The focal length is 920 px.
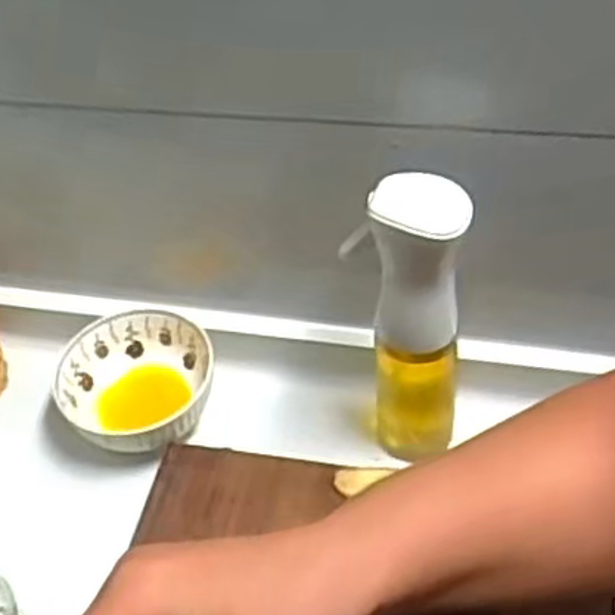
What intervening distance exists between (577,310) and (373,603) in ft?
1.67

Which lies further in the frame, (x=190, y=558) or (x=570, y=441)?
(x=570, y=441)

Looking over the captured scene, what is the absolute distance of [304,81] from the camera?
1.891ft

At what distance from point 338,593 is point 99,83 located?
14.61 inches

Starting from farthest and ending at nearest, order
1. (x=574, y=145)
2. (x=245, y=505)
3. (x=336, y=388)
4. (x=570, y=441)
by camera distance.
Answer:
(x=336, y=388) → (x=245, y=505) → (x=574, y=145) → (x=570, y=441)

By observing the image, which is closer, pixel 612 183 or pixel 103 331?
pixel 612 183

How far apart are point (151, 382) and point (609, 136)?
1.241 ft

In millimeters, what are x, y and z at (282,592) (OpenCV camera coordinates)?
(-8, 88, 289)

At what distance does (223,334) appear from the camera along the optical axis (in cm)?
69.4

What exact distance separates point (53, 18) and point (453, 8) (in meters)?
0.23

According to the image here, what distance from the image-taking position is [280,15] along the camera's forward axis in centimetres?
51.0

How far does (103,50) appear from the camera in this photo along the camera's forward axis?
52.8 centimetres

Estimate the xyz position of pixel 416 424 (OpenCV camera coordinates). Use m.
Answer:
(0.074, 0.079, 0.636)

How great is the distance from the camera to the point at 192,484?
0.62m

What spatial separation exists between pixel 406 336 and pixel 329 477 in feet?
0.40

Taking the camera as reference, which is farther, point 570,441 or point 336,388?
point 336,388

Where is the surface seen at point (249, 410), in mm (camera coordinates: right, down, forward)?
(-45, 81, 724)

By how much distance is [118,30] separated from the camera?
1.675ft

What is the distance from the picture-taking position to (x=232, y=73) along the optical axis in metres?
0.56

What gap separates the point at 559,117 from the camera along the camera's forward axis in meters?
0.51

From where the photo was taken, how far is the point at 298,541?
307 millimetres

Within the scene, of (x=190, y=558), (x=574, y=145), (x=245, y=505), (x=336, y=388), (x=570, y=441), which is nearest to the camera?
(x=190, y=558)

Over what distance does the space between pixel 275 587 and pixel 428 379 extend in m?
0.34
